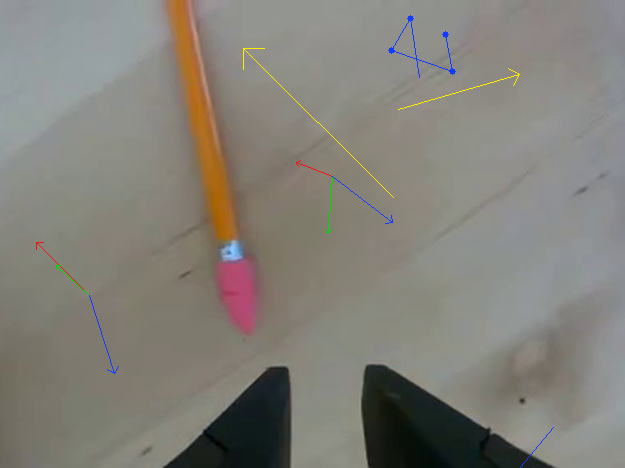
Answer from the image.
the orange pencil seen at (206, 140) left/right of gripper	left
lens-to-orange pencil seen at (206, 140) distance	15.4 cm
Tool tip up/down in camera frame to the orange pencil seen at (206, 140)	up
